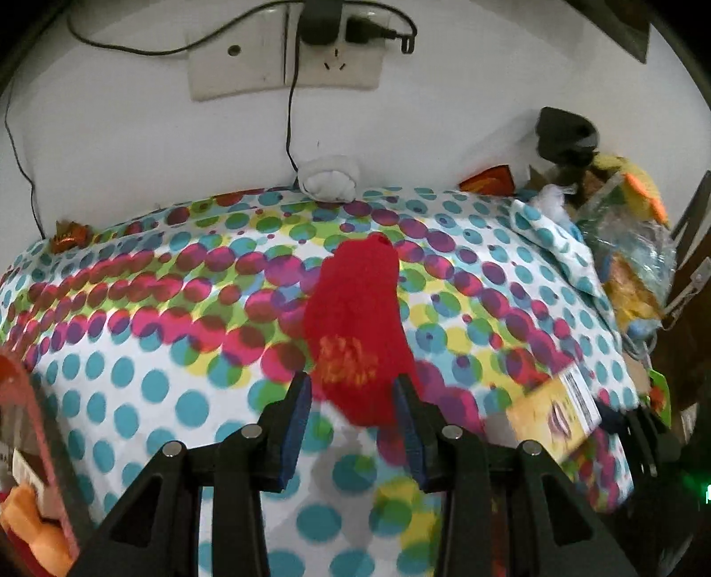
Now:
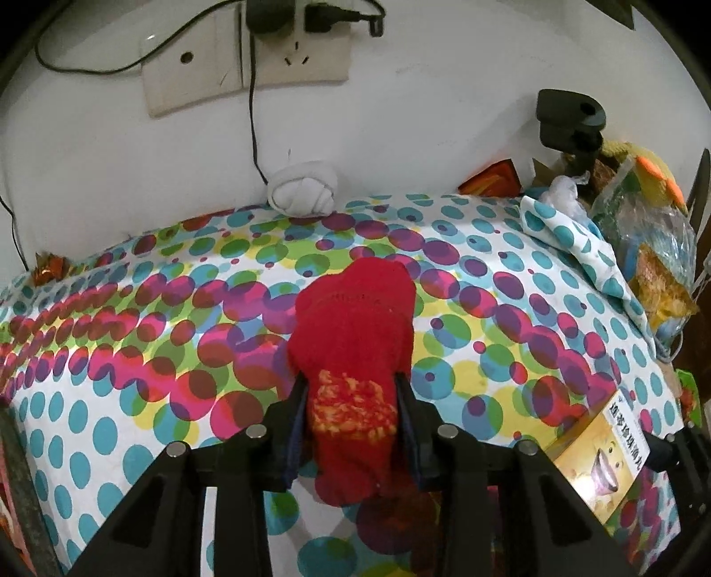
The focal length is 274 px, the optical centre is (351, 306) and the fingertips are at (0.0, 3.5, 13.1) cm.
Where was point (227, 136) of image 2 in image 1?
[265, 125]
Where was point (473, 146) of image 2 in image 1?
[475, 151]
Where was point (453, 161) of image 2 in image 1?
[457, 162]
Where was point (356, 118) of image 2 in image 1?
[380, 121]
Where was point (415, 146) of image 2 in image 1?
[426, 147]
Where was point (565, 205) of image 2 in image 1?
[551, 210]
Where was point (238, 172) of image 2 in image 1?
[271, 157]
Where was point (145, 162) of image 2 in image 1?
[184, 141]
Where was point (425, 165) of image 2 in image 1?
[433, 164]
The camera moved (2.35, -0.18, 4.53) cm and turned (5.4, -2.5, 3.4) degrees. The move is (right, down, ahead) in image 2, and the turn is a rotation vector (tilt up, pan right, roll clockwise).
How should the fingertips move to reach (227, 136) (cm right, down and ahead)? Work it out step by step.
Same point in image 1: (265, 125)
Lens distortion: too large to triangulate
Depth by eye ≈ 18.0 cm
Right of the camera ≈ -10.4 cm
Down from the camera ≈ -14.3 cm
From the fingertips = (right, down, depth) - fingertips = (-10.4, -14.3, 18.0) - (0.0, 3.5, 13.1) = (-10.4, -17.8, 4.9) cm
If I closed now, would that point be between the fingertips? no
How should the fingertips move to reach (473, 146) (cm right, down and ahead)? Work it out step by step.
Same point in image 1: (475, 151)
Lens distortion: too large to triangulate
Depth by eye ≈ 23.4 cm
Right of the camera ≈ 13.0 cm
Down from the camera ≈ -17.0 cm
From the fingertips = (right, down, depth) - fingertips = (13.0, -17.0, 23.4) - (0.0, 3.5, 13.1) = (13.0, -20.5, 10.3) cm
If I closed now, would that point be between the fingertips? no
